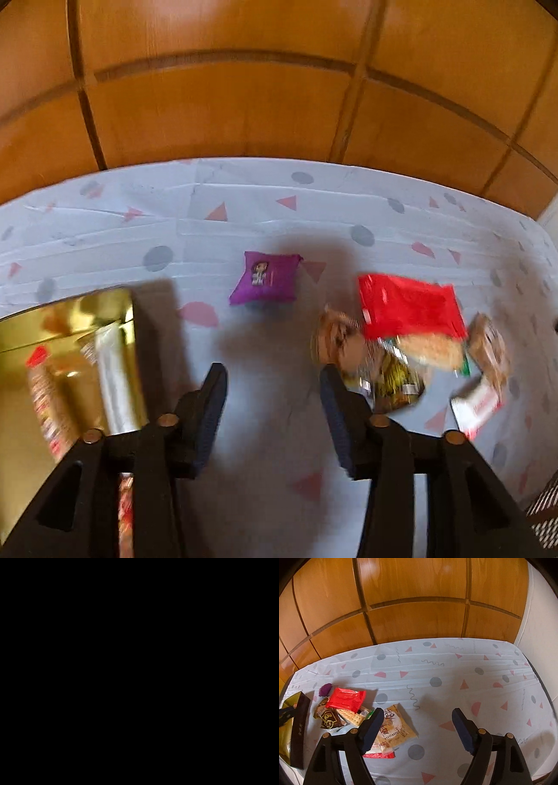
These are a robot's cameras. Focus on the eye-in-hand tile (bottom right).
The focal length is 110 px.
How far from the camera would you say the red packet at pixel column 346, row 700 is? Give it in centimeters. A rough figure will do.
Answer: 20 cm from the camera.
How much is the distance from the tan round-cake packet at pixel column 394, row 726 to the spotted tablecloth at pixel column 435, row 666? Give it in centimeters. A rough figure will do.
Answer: ~19 cm
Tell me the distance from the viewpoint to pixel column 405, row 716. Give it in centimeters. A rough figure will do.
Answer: Estimated at 21 cm.
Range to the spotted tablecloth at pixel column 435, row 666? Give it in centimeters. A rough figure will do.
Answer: Maybe 30 cm.
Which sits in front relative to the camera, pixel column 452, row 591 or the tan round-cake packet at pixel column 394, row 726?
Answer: The tan round-cake packet at pixel column 394, row 726, I think.
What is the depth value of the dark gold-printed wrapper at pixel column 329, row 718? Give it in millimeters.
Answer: It's roughly 174 mm from the lens.
